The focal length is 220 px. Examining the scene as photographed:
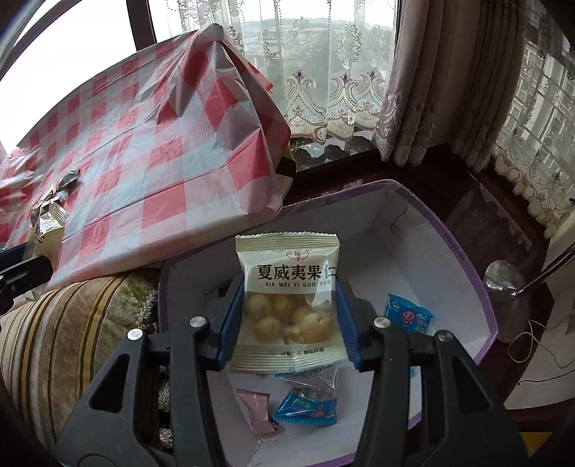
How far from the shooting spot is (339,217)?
0.928ft

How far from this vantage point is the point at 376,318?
0.079 m

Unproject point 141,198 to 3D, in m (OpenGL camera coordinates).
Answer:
(-0.182, 0.031, -0.223)

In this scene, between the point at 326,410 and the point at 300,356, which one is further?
the point at 326,410

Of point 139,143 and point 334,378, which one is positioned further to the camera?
point 139,143

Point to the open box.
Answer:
(478, 309)

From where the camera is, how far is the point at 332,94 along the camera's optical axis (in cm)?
85.3

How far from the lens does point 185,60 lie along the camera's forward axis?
0.262m

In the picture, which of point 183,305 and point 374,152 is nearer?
point 183,305

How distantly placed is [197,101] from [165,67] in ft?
0.878

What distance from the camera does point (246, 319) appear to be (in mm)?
103

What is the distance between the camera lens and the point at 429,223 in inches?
9.24

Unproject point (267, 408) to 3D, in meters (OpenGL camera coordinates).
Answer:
(-0.027, -0.207, -0.183)

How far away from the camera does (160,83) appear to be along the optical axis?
34.3 cm

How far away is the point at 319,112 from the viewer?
3.003 feet

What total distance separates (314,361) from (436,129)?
138.8 centimetres

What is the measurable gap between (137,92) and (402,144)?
1.062m

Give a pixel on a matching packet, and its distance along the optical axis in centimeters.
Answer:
(287, 305), 10.9 centimeters

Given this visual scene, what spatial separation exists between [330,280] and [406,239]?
217 mm
